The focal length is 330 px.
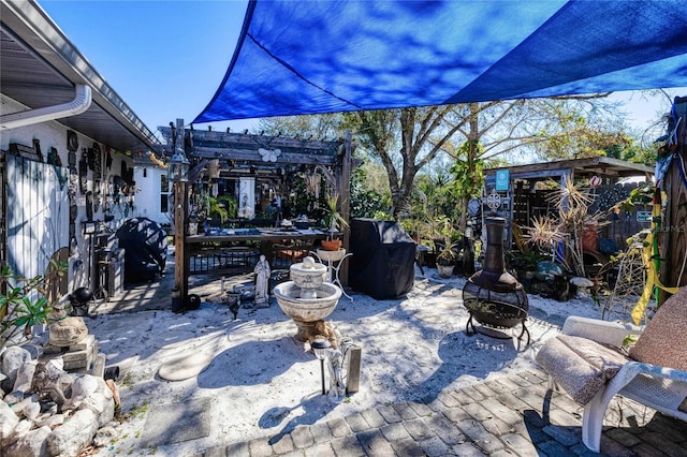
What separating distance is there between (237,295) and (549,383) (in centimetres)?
401

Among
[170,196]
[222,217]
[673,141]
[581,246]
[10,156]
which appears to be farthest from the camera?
[222,217]

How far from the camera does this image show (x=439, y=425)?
7.85 ft

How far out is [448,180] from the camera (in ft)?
36.7

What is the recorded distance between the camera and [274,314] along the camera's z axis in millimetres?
4828

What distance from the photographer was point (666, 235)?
2.71 m

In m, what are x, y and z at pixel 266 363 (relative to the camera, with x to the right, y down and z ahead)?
(-0.78, 1.38, 3.32)

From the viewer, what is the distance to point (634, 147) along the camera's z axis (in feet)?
48.3

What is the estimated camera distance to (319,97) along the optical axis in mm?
2535

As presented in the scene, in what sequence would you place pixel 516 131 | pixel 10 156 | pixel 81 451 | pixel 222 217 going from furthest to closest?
pixel 516 131, pixel 222 217, pixel 10 156, pixel 81 451

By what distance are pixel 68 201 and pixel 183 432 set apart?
157 inches

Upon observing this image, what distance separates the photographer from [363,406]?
8.58 feet

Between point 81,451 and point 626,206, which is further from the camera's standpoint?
point 626,206

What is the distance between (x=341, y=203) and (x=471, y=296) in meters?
3.06

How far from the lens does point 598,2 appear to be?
54.3 inches

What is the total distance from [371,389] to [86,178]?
5447 millimetres

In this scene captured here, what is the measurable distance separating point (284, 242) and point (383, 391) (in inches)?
221

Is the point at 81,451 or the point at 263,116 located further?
the point at 263,116

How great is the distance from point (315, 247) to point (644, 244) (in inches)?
183

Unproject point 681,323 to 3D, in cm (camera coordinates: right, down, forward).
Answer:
(239, 67, 231)

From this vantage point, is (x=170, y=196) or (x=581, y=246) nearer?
(x=170, y=196)

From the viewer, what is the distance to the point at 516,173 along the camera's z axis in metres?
7.99

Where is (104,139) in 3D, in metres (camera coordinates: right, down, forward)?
(-4.13, -1.53, 5.63)
